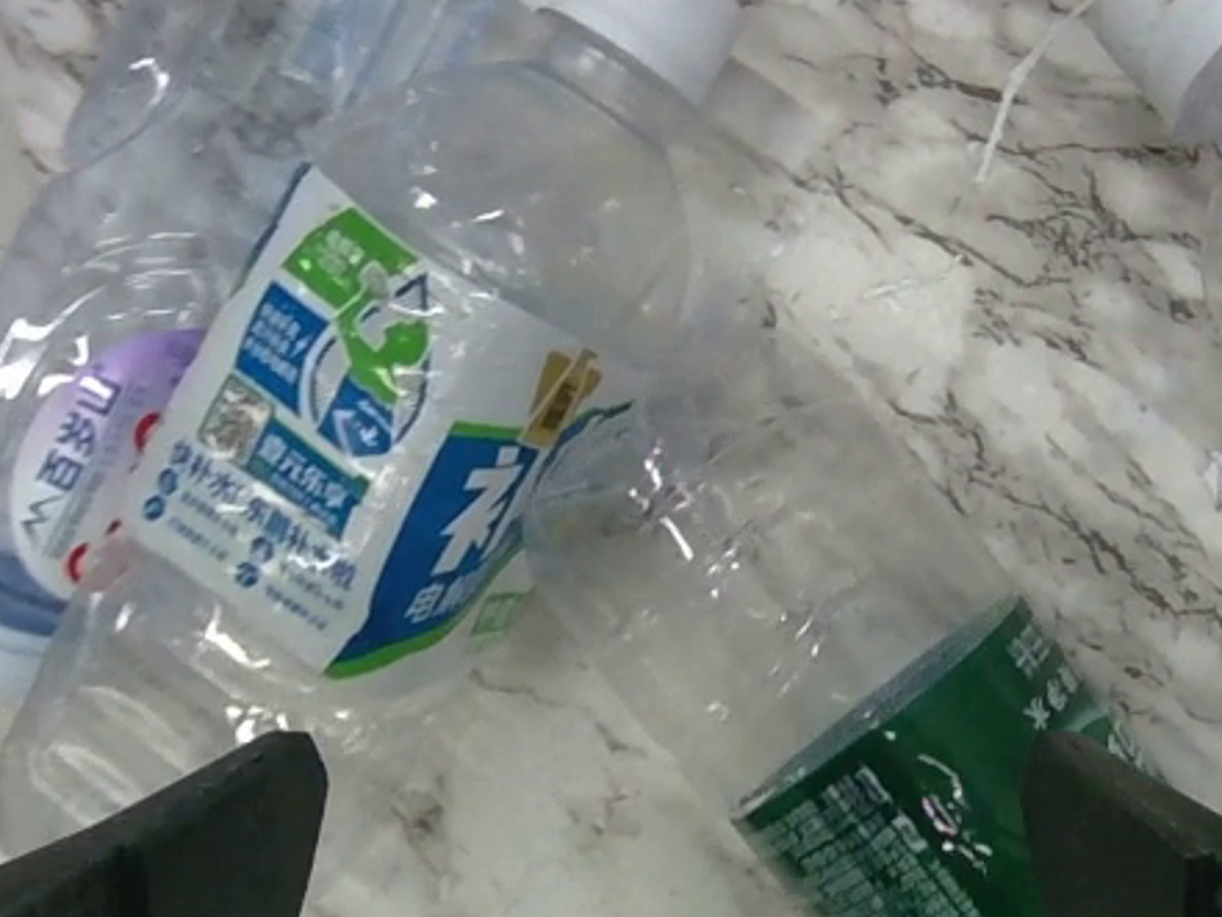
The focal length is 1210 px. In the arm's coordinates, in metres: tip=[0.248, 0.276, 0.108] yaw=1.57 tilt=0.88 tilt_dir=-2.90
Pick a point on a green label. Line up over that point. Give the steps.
Green label: at (885, 826)
Spot straight below the gripper: (807, 682)
Gap right in the image ≈ 0.023 m
Gap up in the image ≈ -0.015 m
Image right, in the arm's axes = (cos(yaw), sin(yaw)) = (cos(1.57), sin(1.57)) = (0.001, 1.000)
Image up, in the arm's axes = (-sin(yaw), cos(yaw)) = (-1.000, 0.001)
Move = gap right × image right + gap up × image up = 0.023 × (0.001, 1.000) + (-0.015) × (-1.000, 0.001) = (0.015, 0.023) m
Goal = tip + move = (0.248, 0.276) + (0.015, 0.023) = (0.263, 0.299) m
Length of the move = √(0.015² + 0.023²) = 0.027 m
Lined up before the move (within 0.02 m)? 0.027 ≥ 0.02, so no
